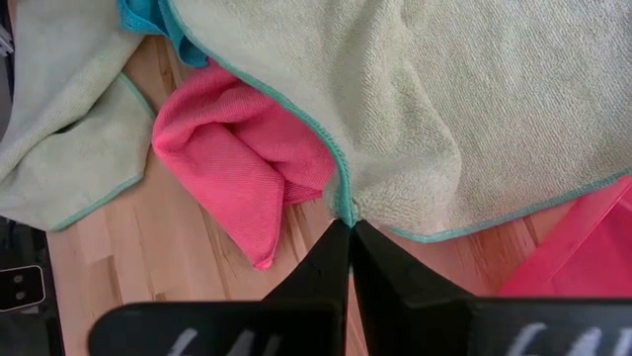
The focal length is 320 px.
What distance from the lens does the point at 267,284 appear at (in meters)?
0.30

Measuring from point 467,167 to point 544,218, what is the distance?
70 millimetres

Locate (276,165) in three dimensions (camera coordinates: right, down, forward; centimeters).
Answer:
(-4.0, -1.3, 28.5)

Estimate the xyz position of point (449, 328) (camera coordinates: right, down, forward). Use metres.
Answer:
(0.016, 0.019, 0.040)

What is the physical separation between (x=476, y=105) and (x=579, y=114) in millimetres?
71

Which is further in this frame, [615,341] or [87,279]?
[87,279]

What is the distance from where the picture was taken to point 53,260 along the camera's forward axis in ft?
1.24

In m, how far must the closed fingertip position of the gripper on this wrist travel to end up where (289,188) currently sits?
0.18

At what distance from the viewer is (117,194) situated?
13.84 inches

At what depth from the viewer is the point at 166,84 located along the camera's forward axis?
34.6 centimetres

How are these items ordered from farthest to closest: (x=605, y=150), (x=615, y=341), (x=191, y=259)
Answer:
(x=191, y=259)
(x=605, y=150)
(x=615, y=341)

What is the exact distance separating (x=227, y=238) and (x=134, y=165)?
13.1cm

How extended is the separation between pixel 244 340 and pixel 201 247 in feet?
1.02

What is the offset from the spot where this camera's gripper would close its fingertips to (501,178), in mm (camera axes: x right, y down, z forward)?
(124, -20, 129)

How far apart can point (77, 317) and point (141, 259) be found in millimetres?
111

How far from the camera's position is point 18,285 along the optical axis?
13.56 inches

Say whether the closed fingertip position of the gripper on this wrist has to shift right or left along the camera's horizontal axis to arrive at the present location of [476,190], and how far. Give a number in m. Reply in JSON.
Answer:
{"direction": "right", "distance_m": 0.107}

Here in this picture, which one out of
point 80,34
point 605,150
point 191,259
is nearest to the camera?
point 605,150

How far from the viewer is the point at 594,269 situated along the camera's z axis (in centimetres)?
22.7

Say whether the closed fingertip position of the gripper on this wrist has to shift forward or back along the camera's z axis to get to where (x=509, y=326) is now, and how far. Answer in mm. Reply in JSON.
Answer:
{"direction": "back", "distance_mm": 74}

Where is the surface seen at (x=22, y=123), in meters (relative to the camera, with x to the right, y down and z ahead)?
(-0.323, -0.061, 0.341)

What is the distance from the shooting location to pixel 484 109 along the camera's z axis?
0.790 feet

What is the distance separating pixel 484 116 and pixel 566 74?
0.07 meters

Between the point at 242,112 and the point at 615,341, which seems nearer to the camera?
the point at 615,341

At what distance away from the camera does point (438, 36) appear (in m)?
0.25

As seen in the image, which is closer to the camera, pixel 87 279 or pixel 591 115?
pixel 591 115

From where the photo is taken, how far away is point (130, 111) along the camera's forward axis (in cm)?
33.8
